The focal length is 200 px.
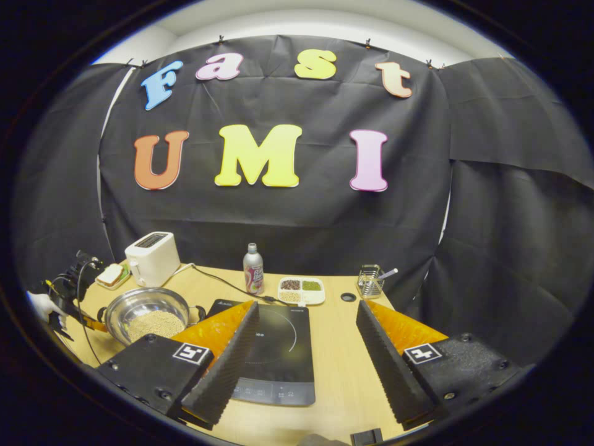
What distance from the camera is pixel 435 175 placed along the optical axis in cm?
70.8

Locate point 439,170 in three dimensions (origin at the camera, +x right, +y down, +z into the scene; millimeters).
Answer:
(626, -270, 699)

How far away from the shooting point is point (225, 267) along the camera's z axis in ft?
2.836

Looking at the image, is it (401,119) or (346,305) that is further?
(401,119)

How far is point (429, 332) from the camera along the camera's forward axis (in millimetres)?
77

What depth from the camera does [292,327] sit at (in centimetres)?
42.3

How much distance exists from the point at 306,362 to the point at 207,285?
0.482 m

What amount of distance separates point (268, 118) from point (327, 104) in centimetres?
24.8

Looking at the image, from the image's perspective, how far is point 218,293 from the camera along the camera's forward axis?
60.6cm

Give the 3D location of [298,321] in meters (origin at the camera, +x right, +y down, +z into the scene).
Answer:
(0.002, 0.277, 0.446)

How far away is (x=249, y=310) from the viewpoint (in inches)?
5.03

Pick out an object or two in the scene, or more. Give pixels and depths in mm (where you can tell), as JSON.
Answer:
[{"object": "white divided dish", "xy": [301, 289], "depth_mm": 645}, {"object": "wire holder", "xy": [369, 285]}, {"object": "bottle", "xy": [252, 268], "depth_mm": 586}]

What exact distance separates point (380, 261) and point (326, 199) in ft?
1.341

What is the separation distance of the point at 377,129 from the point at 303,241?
2.036ft

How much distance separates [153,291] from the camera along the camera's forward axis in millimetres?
426

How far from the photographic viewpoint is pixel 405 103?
0.639 meters

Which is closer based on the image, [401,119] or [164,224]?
[401,119]
